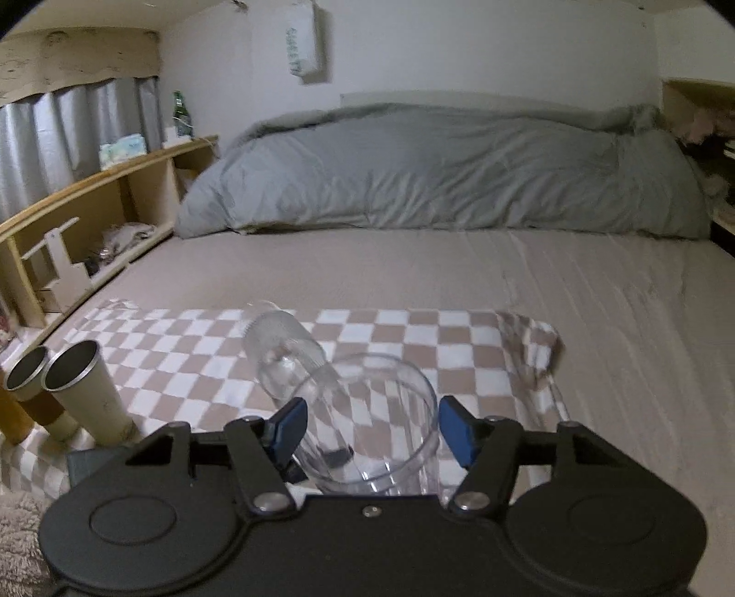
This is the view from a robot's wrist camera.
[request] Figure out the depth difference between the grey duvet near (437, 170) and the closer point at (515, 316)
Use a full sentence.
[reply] In this image, the grey duvet near (437, 170) is behind the point at (515, 316) by roughly 431 mm.
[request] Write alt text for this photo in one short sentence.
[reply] A black gripper reaches toward clear plastic containers on a checkered cloth spread over a bed.
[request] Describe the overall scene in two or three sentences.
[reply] The view looks across a bed in a small room with pale walls, with bedding bunched up at the far end and wooden shelving along the sides. A brown-and-white checkered cloth is laid over the near part of the bed, holding several cups and clear containers. A black gripper with blue-tipped fingers fills the bottom of the frame.
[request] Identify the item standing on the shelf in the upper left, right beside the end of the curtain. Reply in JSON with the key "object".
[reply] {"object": "green bottle"}
